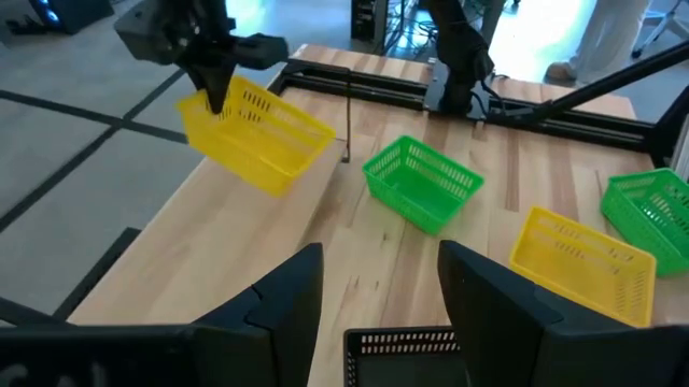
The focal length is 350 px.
the spot at pixel [402, 117] camera range: 0.704 m
the spot at pixel [577, 92] range from camera: 0.613 m
depth of the spot at pixel [125, 255]: 0.457 m
the spot at pixel [285, 96] depth from viewpoint: 0.748 m
shallower of the spot at pixel [219, 228] and the spot at pixel [117, 199]: the spot at pixel [219, 228]
depth to the spot at pixel [520, 159]: 0.627 m
the spot at pixel [125, 255] → the spot at pixel [219, 228] length: 0.126 m
